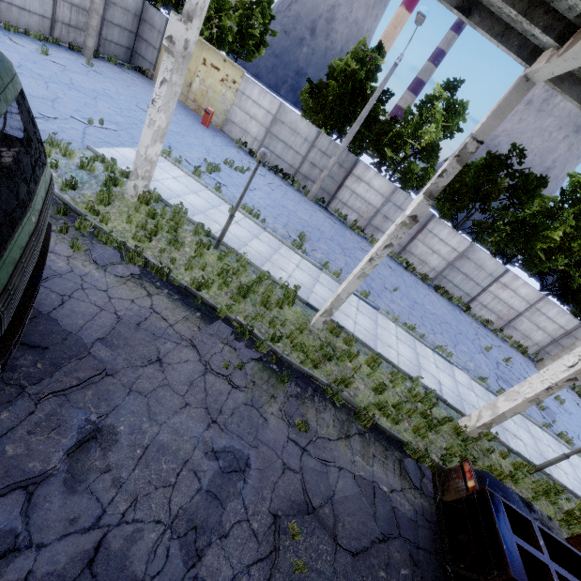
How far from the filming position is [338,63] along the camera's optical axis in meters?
23.8

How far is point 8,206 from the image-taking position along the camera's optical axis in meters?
3.37

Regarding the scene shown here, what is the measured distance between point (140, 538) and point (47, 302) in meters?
4.24

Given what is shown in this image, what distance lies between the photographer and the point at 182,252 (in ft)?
28.7

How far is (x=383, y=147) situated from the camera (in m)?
20.9

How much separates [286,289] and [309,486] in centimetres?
595

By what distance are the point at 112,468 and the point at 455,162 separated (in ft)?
28.3

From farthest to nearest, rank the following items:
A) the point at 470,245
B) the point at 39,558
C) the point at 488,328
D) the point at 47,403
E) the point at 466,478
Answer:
1. the point at 488,328
2. the point at 470,245
3. the point at 466,478
4. the point at 47,403
5. the point at 39,558

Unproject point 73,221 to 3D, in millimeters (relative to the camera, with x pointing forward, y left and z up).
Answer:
(7346, 5280, 1673)

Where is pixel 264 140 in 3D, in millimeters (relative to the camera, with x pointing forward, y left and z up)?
(20226, 1755, 10139)

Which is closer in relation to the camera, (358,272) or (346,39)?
(358,272)

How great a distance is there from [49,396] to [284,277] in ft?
24.7

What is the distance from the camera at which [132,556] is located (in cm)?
380

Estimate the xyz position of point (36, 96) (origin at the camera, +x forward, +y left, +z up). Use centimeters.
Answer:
(1075, 908, 695)

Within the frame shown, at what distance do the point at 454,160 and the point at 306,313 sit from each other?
5.81 metres

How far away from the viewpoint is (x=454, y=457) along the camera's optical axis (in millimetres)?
8154

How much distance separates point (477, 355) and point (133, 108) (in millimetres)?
21687

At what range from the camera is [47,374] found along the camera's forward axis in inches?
186

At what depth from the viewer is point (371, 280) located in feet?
50.6

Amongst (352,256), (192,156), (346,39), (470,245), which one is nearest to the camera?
(192,156)

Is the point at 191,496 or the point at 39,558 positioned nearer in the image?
the point at 39,558

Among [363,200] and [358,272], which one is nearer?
[358,272]

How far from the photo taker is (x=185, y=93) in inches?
804
